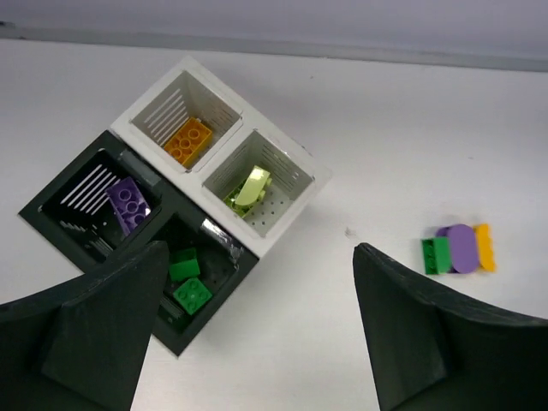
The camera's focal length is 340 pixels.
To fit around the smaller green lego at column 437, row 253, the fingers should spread 3.2 centimeters.
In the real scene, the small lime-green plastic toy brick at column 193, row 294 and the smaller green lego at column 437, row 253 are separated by 29.8 centimeters, point to point.
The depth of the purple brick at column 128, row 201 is 36.4 centimeters.
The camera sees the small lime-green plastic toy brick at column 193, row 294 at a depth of 36.8 centimeters.
